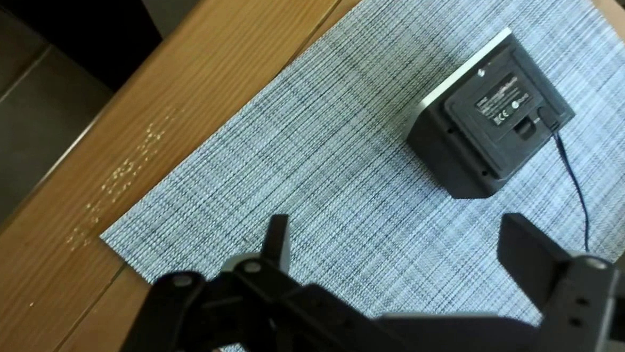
Of the pair the grey mat seen at (341, 160) and point (325, 335), the one farther out is the grey mat seen at (341, 160).
The z-distance from the camera to the wooden table seen at (192, 95) is 29.6 cm.
Seen from the camera, point (223, 75) lies at a depth of 30.1 cm.
Seen from the camera, point (396, 218) lies at a depth of 32.1 cm.
Of point (501, 143) and point (283, 285), the one nearer the lens is point (283, 285).
A straight line from the wooden table seen at (192, 95) to point (501, 143) would be 22.5 cm long.
Straight-line distance, the grey mat seen at (341, 160) to point (223, 75): 11.2 cm.
